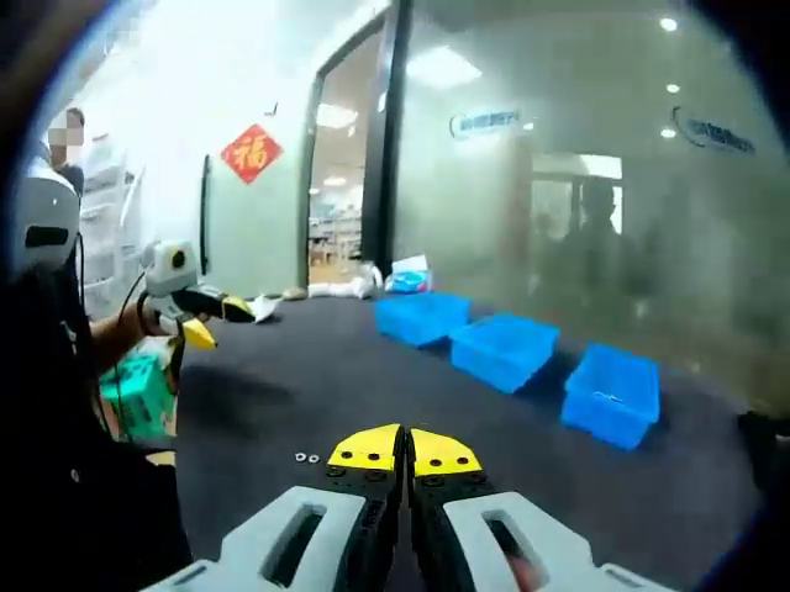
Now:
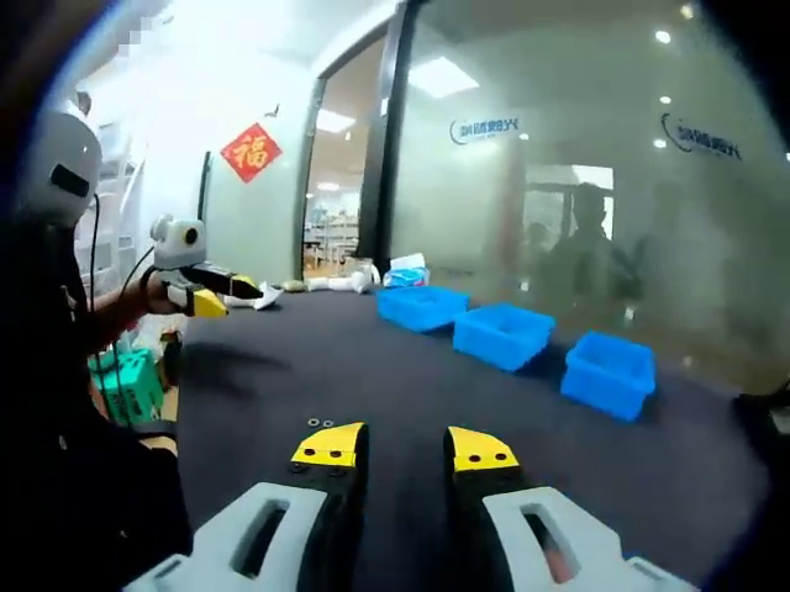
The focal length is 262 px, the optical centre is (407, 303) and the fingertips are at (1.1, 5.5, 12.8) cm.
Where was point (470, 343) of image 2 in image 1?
[468, 363]
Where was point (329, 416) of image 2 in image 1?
[324, 438]
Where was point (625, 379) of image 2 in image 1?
[627, 408]
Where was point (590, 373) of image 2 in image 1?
[592, 401]
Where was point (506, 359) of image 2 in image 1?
[504, 380]
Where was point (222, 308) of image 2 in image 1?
[211, 342]
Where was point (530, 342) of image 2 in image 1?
[529, 361]
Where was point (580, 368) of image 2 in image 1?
[581, 396]
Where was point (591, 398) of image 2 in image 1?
[593, 427]
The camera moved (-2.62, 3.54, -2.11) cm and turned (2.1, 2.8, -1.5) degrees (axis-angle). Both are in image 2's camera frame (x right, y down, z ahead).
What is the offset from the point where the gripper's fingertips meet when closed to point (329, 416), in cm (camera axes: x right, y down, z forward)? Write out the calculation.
In image 1: (324, 438)
Lens distortion: too large to triangulate
Depth by eye ≈ 21.6 cm
Right of the camera ≈ -7.1 cm
Down from the camera ≈ 10.3 cm
Offset = (right, down, depth) − fingertips = (-7.1, 10.3, 21.6) − (1.1, 5.5, 12.8) = (-8.2, 4.8, 8.8) cm
Is that point where the fingertips would close? no
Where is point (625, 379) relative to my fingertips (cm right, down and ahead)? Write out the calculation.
In image 1: (627, 408)
Lens distortion: too large to triangulate
Depth by eye ≈ 20.1 cm
Right of the camera ≈ 23.6 cm
Down from the camera ≈ 8.2 cm
Offset = (right, down, depth) − fingertips = (23.6, 8.2, 20.1) − (1.1, 5.5, 12.8) = (22.5, 2.7, 7.3) cm
Is that point where the fingertips would close? no
